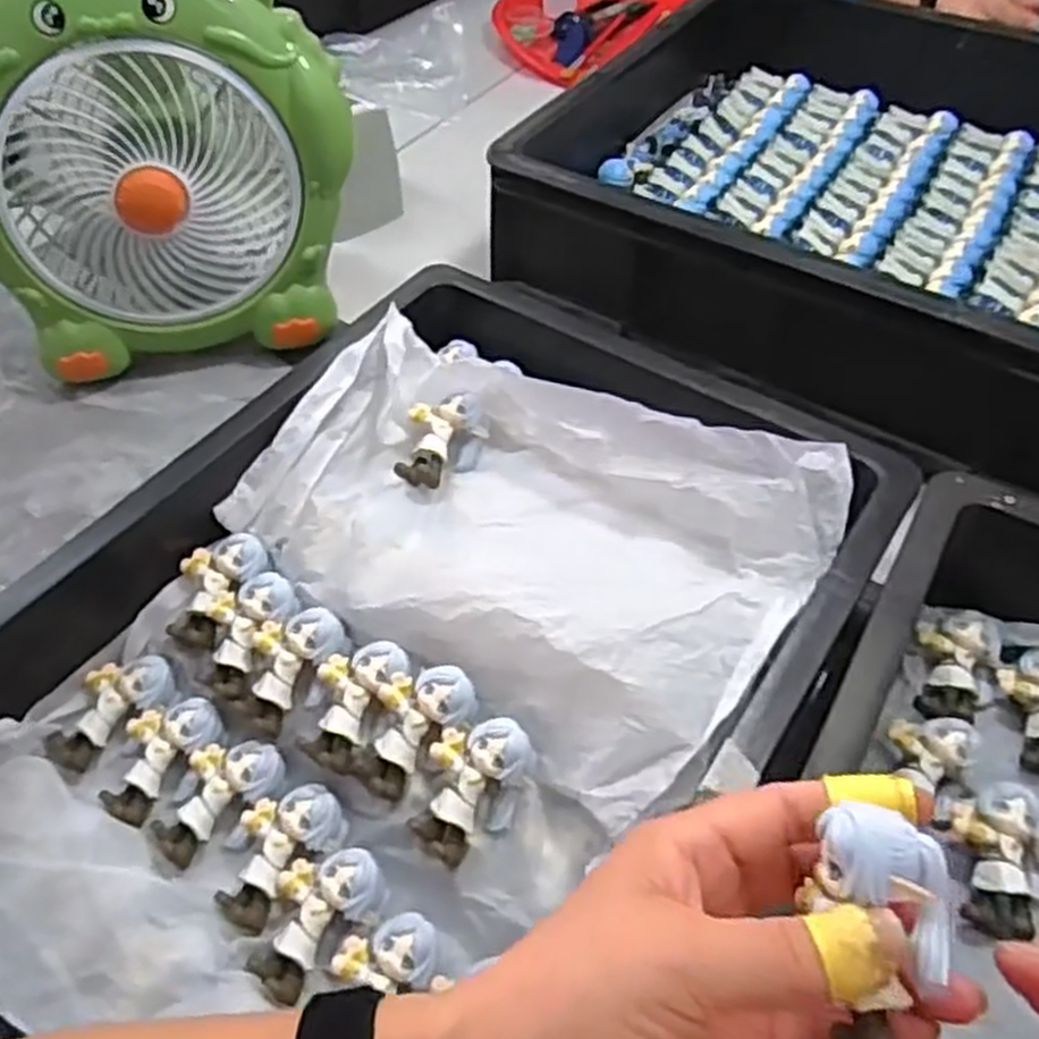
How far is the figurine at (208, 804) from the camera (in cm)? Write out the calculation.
Endpoints: (157, 847), (273, 745)
Real span ~ 7.1 cm
Apparent span = sqrt((273 - 157)**2 + (847 - 745)**2) = 154 px
Focal length ~ 910 px
Distance = focal length * real span / apparent span = 910 * 7.1 / 154 = 42.0 cm
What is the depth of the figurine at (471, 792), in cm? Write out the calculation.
Endpoints: (519, 725), (438, 859)
Real span ~ 6.7 cm
Apparent span = sqrt((519 - 438)**2 + (859 - 725)**2) = 157 px
Distance = focal length * real span / apparent span = 910 * 6.7 / 157 = 38.8 cm
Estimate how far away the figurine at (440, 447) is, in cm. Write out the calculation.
Endpoints: (439, 402), (438, 487)
Real span ~ 4.7 cm
Apparent span = sqrt((439 - 438)**2 + (487 - 402)**2) = 85 px
Distance = focal length * real span / apparent span = 910 * 4.7 / 85 = 50.3 cm
